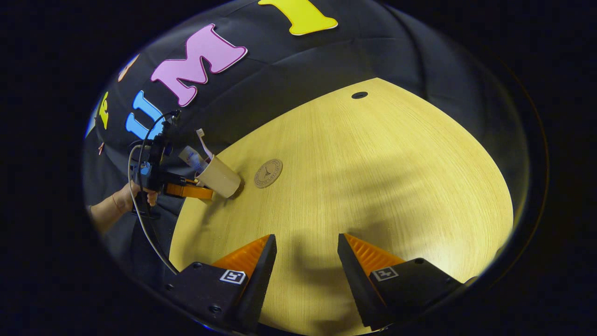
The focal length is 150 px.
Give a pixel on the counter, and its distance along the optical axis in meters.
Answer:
(372,177), 0.208 meters

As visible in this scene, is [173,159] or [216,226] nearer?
[216,226]

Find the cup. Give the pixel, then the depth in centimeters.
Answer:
[219, 177], 32.1 centimeters

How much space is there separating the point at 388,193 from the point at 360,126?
0.187m

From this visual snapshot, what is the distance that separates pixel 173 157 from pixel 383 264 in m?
1.036

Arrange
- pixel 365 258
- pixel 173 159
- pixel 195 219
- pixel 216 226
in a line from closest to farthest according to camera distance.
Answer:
pixel 365 258 < pixel 216 226 < pixel 195 219 < pixel 173 159

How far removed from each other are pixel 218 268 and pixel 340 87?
0.637 metres

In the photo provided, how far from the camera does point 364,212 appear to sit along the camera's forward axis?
7.18 inches

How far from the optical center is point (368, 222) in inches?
6.70

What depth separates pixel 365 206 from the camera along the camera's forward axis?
187 mm

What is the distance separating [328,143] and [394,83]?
1.407 ft

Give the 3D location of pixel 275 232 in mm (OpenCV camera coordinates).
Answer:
(-41, 117, 239)

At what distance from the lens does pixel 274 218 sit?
26.3cm

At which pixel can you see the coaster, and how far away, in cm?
[268, 172], 36.2 cm

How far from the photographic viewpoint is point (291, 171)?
32.3 cm

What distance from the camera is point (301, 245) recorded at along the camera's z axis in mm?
199

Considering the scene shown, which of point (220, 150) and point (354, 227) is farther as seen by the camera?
point (220, 150)

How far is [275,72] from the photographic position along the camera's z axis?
0.406 m

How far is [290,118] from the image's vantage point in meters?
0.513

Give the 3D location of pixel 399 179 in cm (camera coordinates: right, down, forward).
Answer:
(14.3, 1.1, 18.0)
